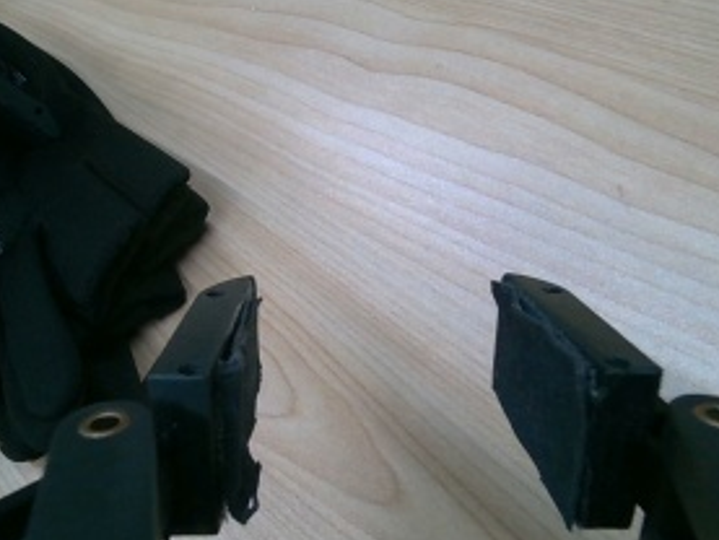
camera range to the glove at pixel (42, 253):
17.8cm.
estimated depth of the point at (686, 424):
6.7cm.
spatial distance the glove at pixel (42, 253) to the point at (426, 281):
12.3cm.
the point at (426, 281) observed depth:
16.2cm.
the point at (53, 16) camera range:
27.7cm.
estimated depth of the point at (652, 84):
17.4cm.
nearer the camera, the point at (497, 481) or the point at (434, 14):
The point at (497, 481).
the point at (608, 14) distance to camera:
19.0cm.
